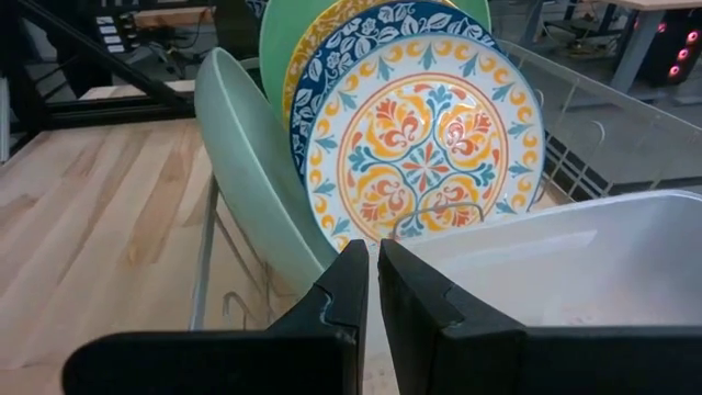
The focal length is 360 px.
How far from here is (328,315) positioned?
0.206ft

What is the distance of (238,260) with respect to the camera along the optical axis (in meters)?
0.324

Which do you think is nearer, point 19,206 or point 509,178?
point 509,178

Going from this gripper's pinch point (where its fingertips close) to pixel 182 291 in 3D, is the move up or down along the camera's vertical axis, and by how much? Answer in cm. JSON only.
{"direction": "down", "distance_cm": 6.8}

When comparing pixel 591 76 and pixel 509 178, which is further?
pixel 591 76

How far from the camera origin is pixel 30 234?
0.387 metres

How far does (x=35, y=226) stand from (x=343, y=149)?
373 millimetres

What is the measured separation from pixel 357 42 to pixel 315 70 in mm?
41

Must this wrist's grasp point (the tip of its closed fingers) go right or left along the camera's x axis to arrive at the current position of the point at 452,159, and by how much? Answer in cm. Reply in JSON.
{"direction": "right", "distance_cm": 7.5}

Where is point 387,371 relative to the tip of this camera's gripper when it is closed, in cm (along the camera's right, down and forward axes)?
(1.7, 10.5, 14.2)

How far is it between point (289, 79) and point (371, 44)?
0.271ft

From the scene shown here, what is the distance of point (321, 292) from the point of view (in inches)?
2.85

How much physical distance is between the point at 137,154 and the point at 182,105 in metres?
0.123

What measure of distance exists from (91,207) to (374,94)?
36.9 centimetres

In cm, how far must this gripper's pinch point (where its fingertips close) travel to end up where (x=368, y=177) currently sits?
18.3

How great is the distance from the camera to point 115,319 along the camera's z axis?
298 mm

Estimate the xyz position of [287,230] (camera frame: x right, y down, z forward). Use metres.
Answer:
(-0.027, 0.016, 0.159)

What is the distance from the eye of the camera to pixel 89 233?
38.6 cm

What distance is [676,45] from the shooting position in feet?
8.022

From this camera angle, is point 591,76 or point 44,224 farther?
point 591,76

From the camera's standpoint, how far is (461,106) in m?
0.287

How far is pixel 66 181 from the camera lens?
46.5 centimetres

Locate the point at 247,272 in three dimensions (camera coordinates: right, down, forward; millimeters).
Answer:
(-93, 70, 325)

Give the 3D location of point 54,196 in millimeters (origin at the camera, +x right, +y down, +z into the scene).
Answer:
(-365, 2, 440)

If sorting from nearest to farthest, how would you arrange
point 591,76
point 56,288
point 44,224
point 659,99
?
point 56,288 < point 44,224 < point 659,99 < point 591,76

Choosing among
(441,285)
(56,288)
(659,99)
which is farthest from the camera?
(659,99)

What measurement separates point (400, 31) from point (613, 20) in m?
4.404
